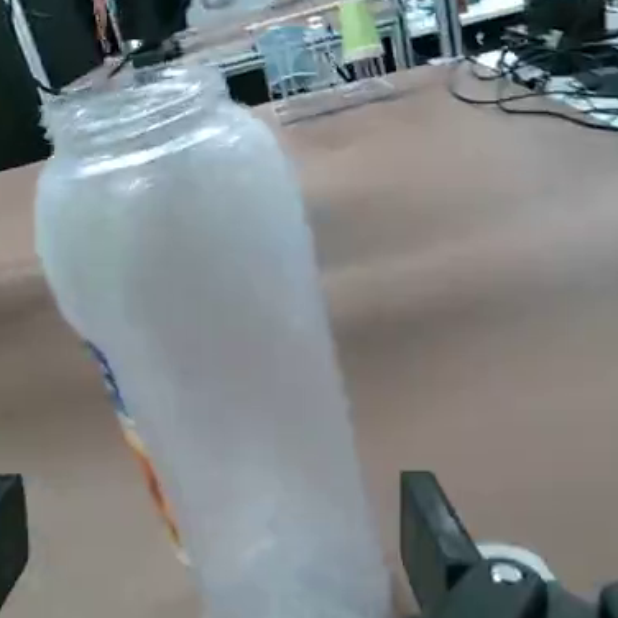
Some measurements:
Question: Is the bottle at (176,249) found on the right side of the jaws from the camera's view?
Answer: No.

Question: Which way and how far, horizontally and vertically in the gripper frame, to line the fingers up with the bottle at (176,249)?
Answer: Left 13 millimetres and up 53 millimetres.

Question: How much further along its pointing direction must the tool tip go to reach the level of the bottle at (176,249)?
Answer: 26 millimetres.

